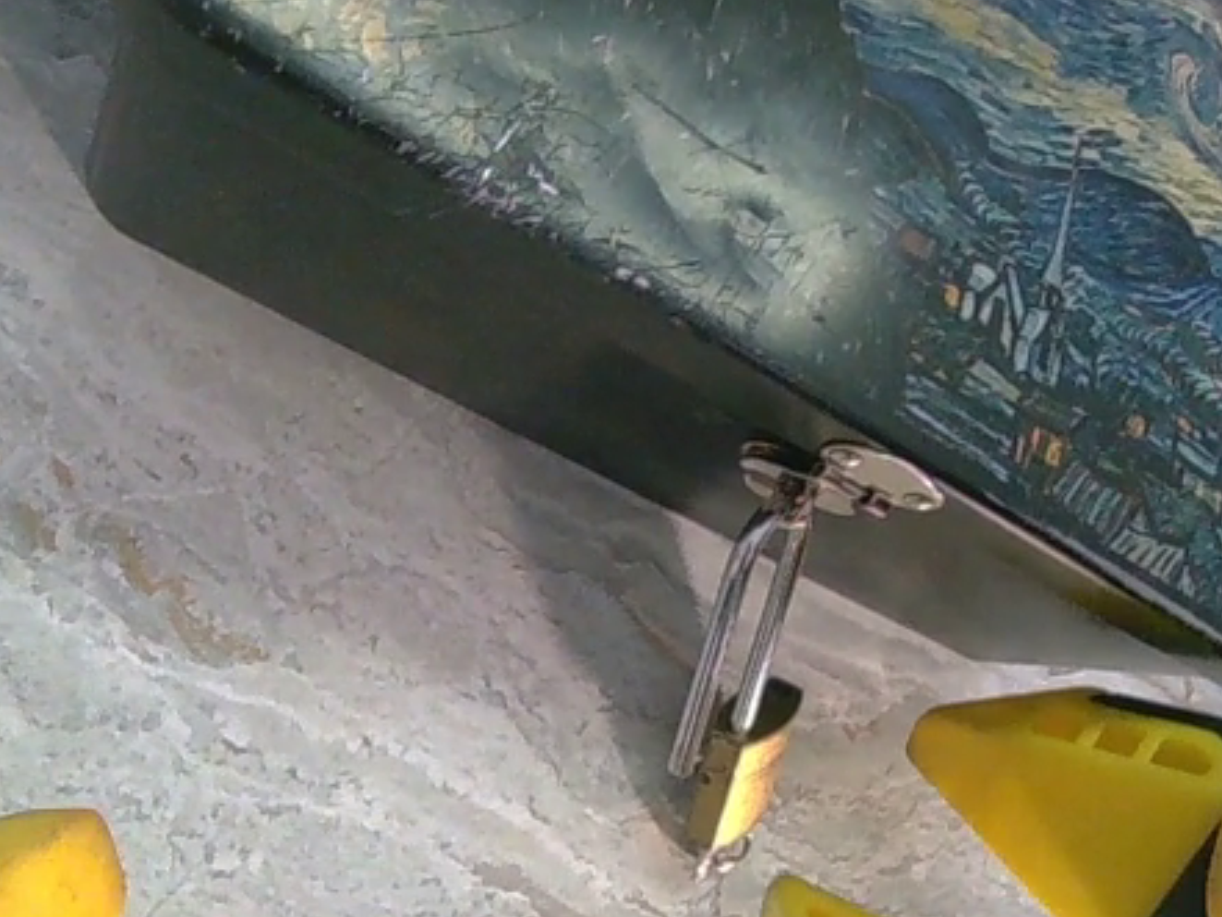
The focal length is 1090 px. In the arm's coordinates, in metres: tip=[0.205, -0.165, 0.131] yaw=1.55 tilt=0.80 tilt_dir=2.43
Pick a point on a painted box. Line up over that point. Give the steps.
Painted box: at (951, 128)
Where the gripper would land: (289, 735)
Gap right in the image ≈ 0.076 m
Gap up in the image ≈ 0.097 m
Image right, in the arm's axes = (cos(yaw), sin(yaw)) = (cos(1.55), sin(1.55)) = (0.021, 1.000)
Image up, in the arm's axes = (-sin(yaw), cos(yaw)) = (-1.000, 0.021)
Move = gap right × image right + gap up × image up = 0.076 × (0.021, 1.000) + 0.097 × (-1.000, 0.021) = (-0.095, 0.078) m
Goal = tip + move = (0.205, -0.165) + (-0.095, 0.078) = (0.110, -0.087) m
Distance to move = √((-0.095)² + 0.078²) = 0.123 m
Lined up before the move (within 0.02 m)? 0.123 ≥ 0.02, so no
